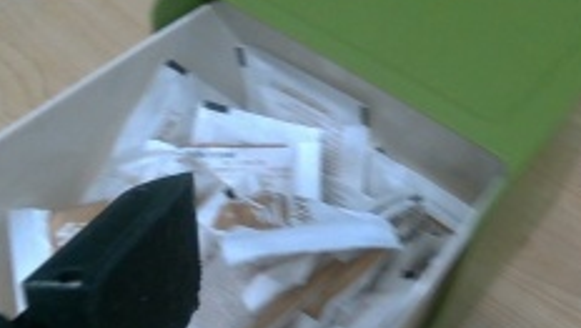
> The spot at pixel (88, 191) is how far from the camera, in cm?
22 cm
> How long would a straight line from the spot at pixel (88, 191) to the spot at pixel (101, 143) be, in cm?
2 cm
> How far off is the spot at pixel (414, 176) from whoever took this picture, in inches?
8 in
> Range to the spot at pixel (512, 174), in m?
0.14 m
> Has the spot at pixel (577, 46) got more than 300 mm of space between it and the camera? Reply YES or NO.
NO
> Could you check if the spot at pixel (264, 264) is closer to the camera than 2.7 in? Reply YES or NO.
NO
